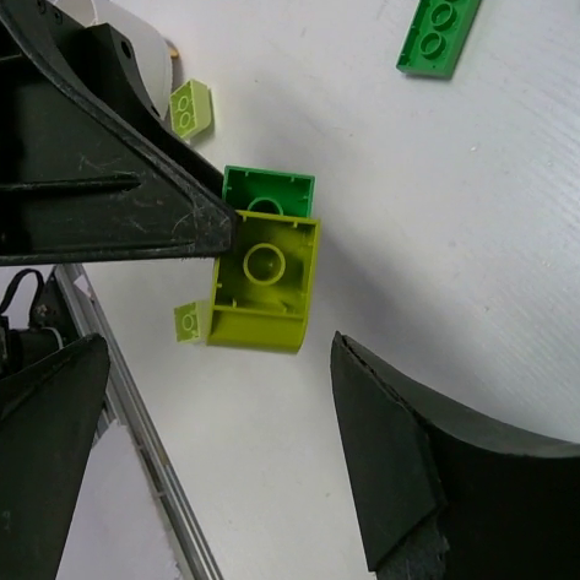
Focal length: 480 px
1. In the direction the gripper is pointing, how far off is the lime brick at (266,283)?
approximately 1.6cm
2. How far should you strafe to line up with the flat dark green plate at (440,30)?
right: 12.2cm
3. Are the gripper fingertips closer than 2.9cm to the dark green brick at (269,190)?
no
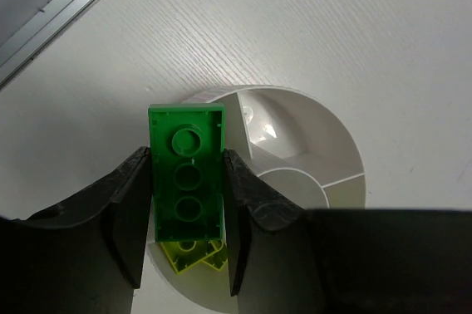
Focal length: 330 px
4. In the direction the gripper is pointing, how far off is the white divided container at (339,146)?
approximately 4.4cm
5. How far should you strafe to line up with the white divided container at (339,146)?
right: 9.9cm
